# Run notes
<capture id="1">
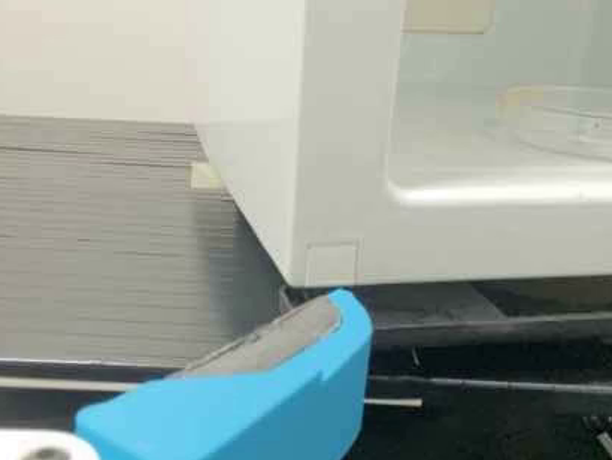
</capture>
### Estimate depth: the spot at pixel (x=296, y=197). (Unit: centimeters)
23.3 cm

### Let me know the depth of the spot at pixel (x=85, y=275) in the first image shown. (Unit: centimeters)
34.7 cm

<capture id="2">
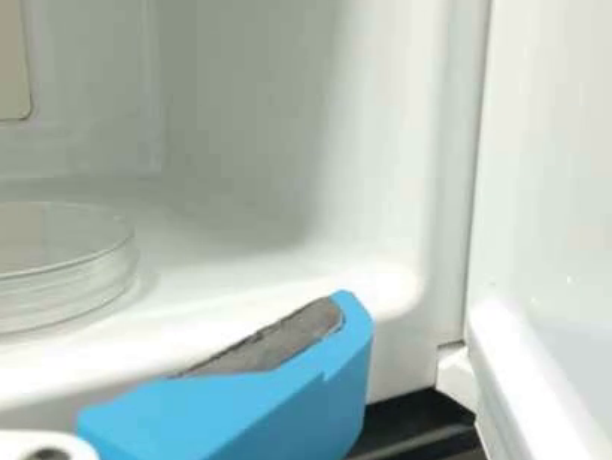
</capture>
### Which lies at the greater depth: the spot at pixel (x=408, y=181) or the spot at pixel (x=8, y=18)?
The spot at pixel (x=8, y=18)

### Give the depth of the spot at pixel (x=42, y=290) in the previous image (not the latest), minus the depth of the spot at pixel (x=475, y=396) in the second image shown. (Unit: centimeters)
8.7 cm

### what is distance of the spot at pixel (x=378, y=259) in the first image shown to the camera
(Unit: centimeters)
24.9 cm

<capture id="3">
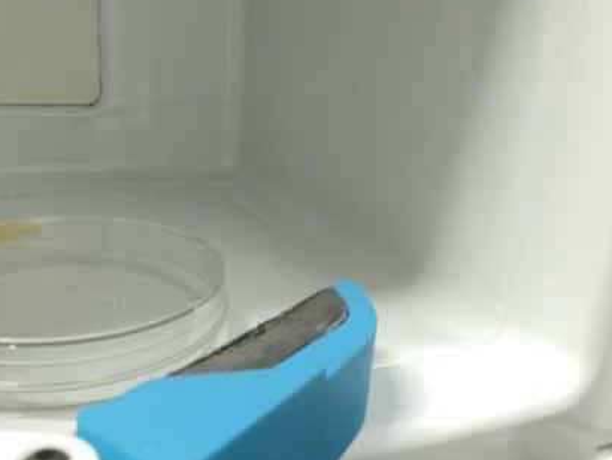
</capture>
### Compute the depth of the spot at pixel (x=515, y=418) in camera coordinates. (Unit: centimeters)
18.2 cm

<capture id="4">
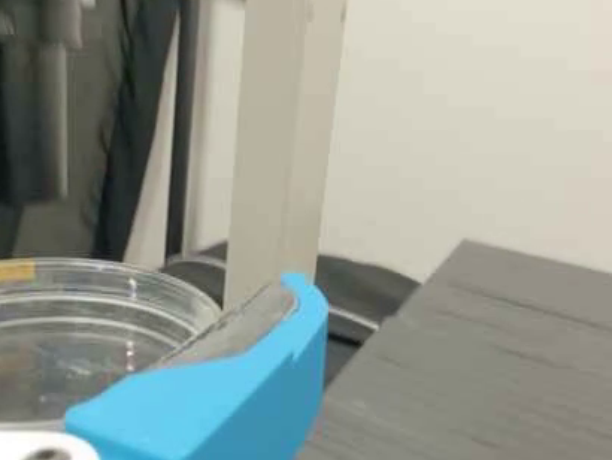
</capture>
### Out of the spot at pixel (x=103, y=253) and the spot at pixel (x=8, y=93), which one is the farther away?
The spot at pixel (x=103, y=253)

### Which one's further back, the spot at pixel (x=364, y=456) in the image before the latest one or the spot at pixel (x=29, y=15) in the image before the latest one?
The spot at pixel (x=29, y=15) in the image before the latest one

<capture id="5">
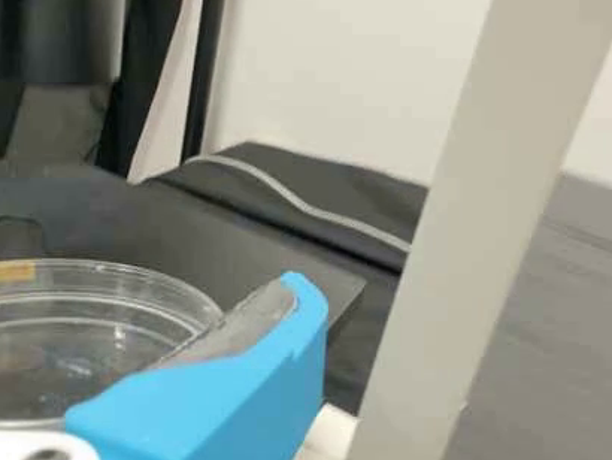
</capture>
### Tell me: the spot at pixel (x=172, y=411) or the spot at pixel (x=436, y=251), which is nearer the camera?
The spot at pixel (x=172, y=411)

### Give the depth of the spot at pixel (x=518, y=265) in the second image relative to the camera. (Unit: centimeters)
21.8 cm

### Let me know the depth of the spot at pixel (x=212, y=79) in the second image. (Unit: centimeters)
36.9 cm

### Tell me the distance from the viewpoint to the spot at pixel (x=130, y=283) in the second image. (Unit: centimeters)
23.5 cm

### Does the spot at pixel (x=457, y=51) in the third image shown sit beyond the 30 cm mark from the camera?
No

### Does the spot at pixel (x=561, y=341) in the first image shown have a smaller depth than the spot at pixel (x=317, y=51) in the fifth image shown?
Yes

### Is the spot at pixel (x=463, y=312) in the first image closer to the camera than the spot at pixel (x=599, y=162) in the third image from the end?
No

